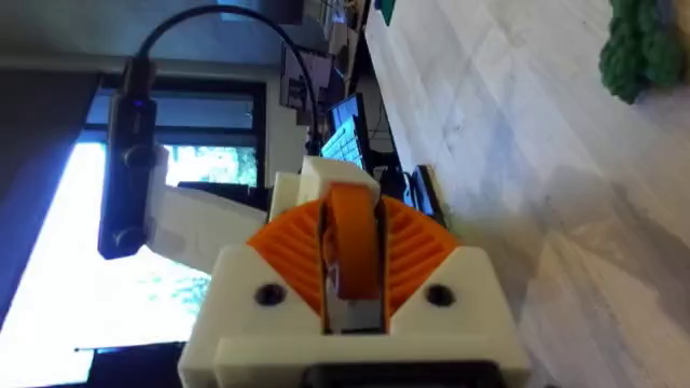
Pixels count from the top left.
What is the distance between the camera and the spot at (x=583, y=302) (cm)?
24.4 cm
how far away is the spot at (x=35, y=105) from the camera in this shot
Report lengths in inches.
109.4 in
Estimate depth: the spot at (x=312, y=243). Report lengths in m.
0.138 m
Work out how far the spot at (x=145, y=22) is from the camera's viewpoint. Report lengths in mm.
2860 mm
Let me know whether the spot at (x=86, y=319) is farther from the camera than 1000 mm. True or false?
True
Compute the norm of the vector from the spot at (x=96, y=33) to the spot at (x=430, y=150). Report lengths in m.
3.254 m
